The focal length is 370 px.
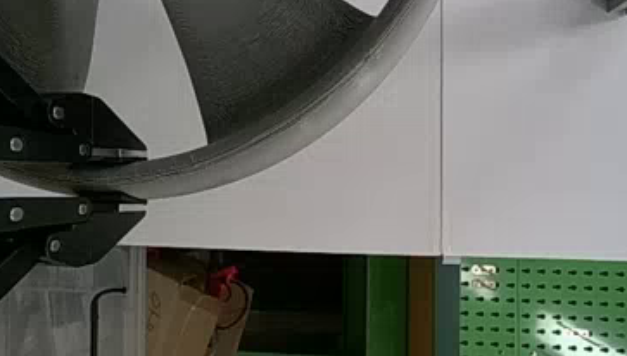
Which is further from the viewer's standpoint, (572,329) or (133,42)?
(572,329)

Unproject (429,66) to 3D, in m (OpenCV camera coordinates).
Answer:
(0.132, -0.128, 0.435)

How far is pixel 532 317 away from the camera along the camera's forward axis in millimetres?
1261

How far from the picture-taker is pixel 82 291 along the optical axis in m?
0.723

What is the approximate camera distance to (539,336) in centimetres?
125.7

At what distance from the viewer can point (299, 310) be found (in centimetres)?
138.4

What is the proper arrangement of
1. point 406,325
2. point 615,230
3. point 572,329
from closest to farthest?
1. point 615,230
2. point 406,325
3. point 572,329

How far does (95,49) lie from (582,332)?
155.8 cm

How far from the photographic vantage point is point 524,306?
1.263 m

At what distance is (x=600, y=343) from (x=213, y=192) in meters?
1.432

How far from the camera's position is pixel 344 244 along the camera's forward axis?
0.432m

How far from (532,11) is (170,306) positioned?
30.51 inches

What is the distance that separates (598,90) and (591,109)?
23 mm

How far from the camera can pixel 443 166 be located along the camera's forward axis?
431 millimetres

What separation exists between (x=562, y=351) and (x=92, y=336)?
139.1 centimetres

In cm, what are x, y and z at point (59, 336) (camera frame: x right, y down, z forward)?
(-51.4, 32.0, 72.1)

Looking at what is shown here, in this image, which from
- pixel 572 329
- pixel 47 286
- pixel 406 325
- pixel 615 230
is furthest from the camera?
pixel 572 329

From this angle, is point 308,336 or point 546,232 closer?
point 546,232

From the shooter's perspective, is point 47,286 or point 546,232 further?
point 47,286

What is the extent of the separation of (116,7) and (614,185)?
0.617 metres

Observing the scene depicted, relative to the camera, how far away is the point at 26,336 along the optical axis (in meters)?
0.717

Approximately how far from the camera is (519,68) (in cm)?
43.2

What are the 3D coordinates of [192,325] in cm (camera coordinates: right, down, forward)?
(-24.6, 29.9, 74.0)
